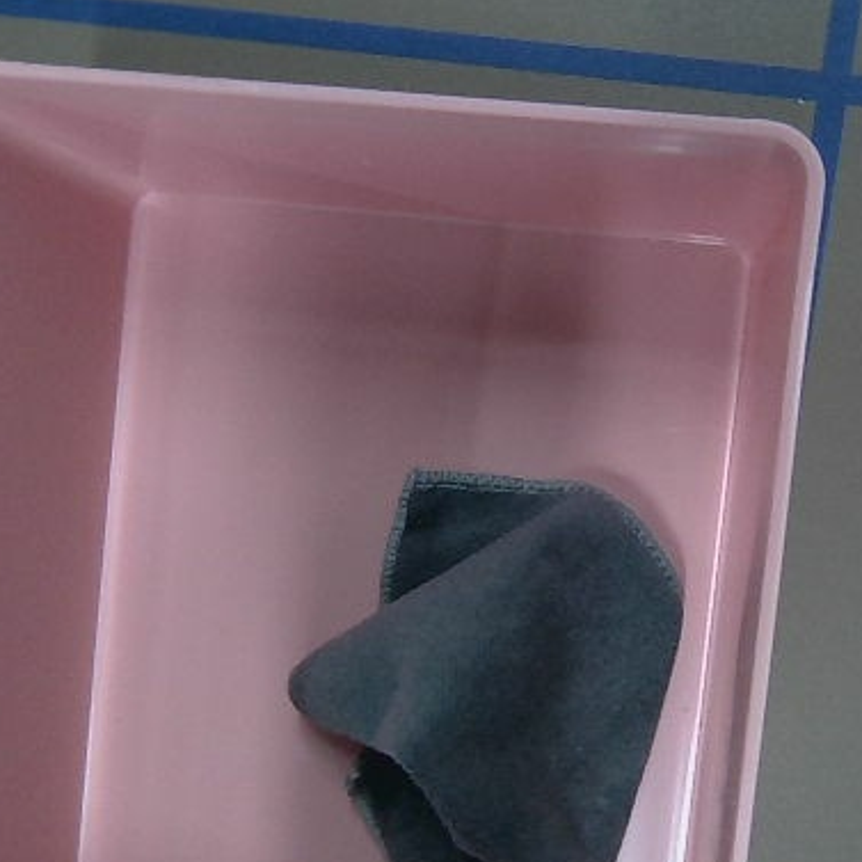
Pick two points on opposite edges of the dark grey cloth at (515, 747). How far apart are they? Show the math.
Actual size ≈ 12.4 cm
Opposite edges: (292, 680), (638, 784)
Size in pixels = √((638 - 292)² + (784 - 680)²) = 361 px
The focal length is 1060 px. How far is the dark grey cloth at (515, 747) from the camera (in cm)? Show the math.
Distance = focal length · actual size / size in pixels = 1060 · 12.4 / 361 = 36.4 cm
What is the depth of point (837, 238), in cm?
36.4
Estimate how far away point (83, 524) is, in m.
0.376
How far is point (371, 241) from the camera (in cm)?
37.5
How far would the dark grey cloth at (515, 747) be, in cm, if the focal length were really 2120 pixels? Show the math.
Distance = focal length · actual size / size in pixels = 2120 · 12.4 / 361 = 72.8 cm
